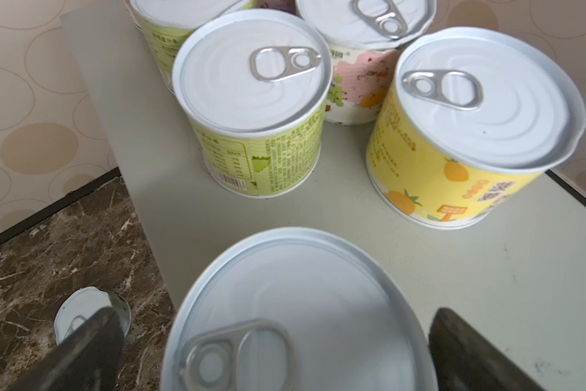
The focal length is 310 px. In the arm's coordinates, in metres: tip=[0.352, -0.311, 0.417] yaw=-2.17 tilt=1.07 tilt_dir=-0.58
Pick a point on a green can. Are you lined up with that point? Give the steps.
Green can: pixel (252, 113)
Where the gripper would land, going straight down: (272, 330)
Offset right in the image ≈ -0.009 m
Offset up in the image ≈ 0.076 m
Image right, in the arm's axes = (cos(yaw), sin(yaw)) = (cos(-2.17), sin(-2.17)) = (-0.564, -0.826)
Image up, in the arm's axes = (-sin(yaw), cos(yaw)) = (0.826, -0.564)
Move = offset right × image right + offset up × image up = -0.009 × (-0.564, -0.826) + 0.076 × (0.826, -0.564) = (0.068, -0.035) m
Target = tip + move = (0.352, -0.311) + (0.068, -0.035) = (0.420, -0.346) m
Length of the move = √(0.068² + (-0.035)²) = 0.076 m
Lined up (within 0.02 m)? 0.076 ≥ 0.02, so no
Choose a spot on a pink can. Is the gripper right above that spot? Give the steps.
Pink can: pixel (359, 84)
Where the gripper would land, going straight down: (272, 330)
Offset right in the image ≈ 0.047 m
Offset up in the image ≈ 0.113 m
Image right, in the arm's axes = (cos(yaw), sin(yaw)) = (cos(-2.17), sin(-2.17)) = (-0.564, -0.826)
Image up, in the arm's axes = (-sin(yaw), cos(yaw)) = (0.826, -0.564)
Move = offset right × image right + offset up × image up = 0.047 × (-0.564, -0.826) + 0.113 × (0.826, -0.564) = (0.067, -0.103) m
Target = tip + move = (0.352, -0.311) + (0.067, -0.103) = (0.419, -0.414) m
Length of the move = √(0.067² + (-0.103)²) = 0.123 m
Lined up (within 0.02 m)? 0.123 ≥ 0.02, so no
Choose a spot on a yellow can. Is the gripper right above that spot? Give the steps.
Yellow can: pixel (473, 141)
Where the gripper would land, going straight down: (272, 330)
Offset right in the image ≈ 0.080 m
Offset up in the image ≈ 0.061 m
Image right, in the arm's axes = (cos(yaw), sin(yaw)) = (cos(-2.17), sin(-2.17)) = (-0.564, -0.826)
Image up, in the arm's axes = (-sin(yaw), cos(yaw)) = (0.826, -0.564)
Move = offset right × image right + offset up × image up = 0.080 × (-0.564, -0.826) + 0.061 × (0.826, -0.564) = (0.005, -0.100) m
Target = tip + move = (0.352, -0.311) + (0.005, -0.100) = (0.357, -0.411) m
Length of the move = √(0.005² + (-0.100)²) = 0.100 m
Lined up (within 0.02 m)? 0.100 ≥ 0.02, so no
